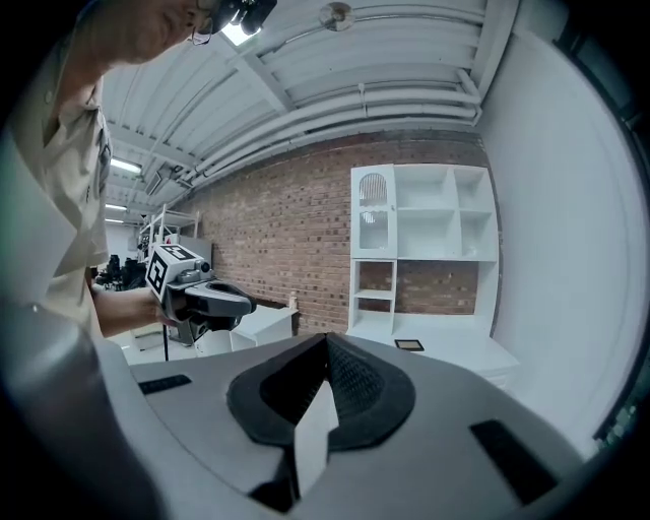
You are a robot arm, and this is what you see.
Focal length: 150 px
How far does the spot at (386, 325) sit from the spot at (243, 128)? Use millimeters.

2726 millimeters.

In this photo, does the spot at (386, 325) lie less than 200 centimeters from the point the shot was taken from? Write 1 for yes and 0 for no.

1

